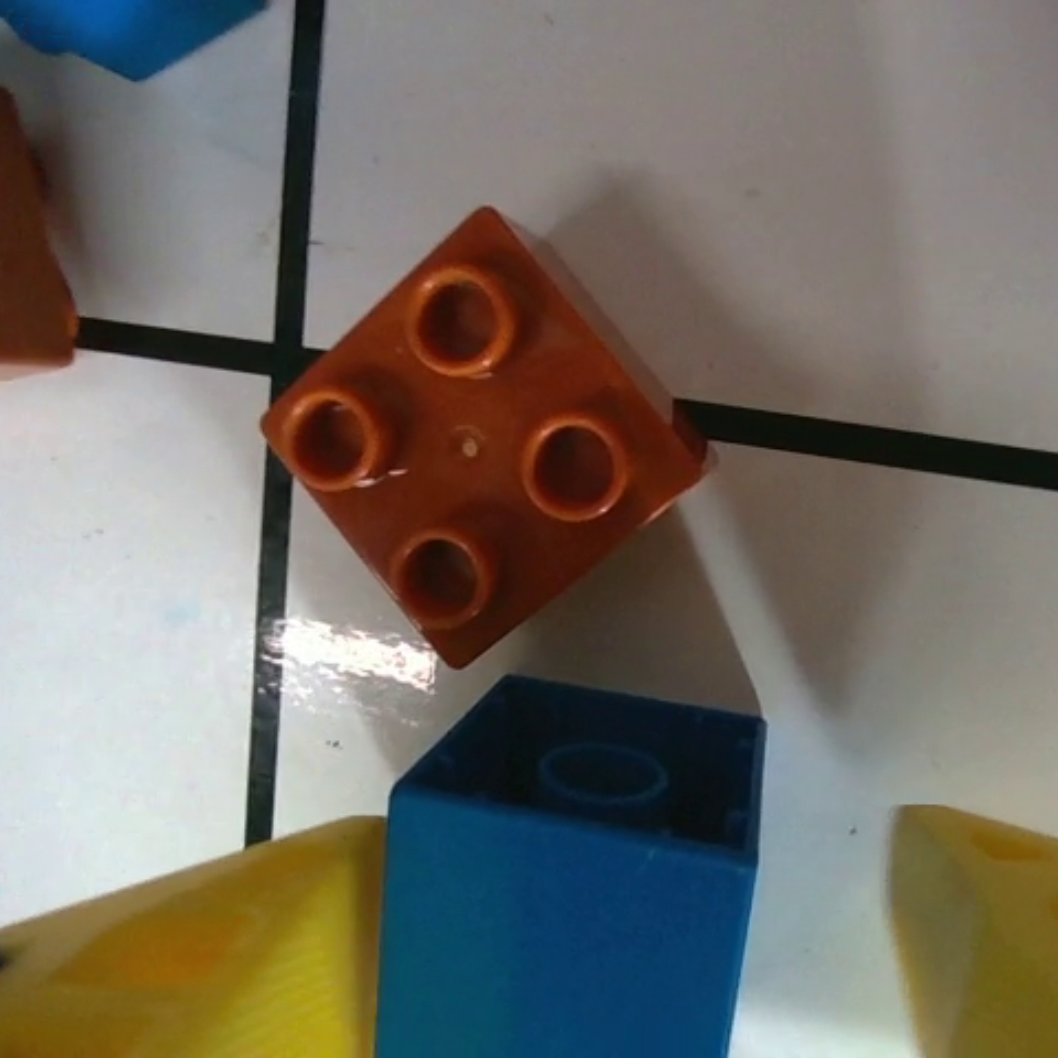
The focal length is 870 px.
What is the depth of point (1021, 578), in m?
0.09
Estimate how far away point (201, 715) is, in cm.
11.3
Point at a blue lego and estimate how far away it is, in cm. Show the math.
Pixel: (571, 836)
Edge pixels: (388, 863), (751, 884)
Apparent span = √((751 − 388)² + (884 − 863)²) = 364 px
True span ≈ 3.1 cm
Depth = focal length × true span ÷ apparent span = 870 × 3.1 ÷ 364 = 7.4 cm
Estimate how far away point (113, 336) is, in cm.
10.6
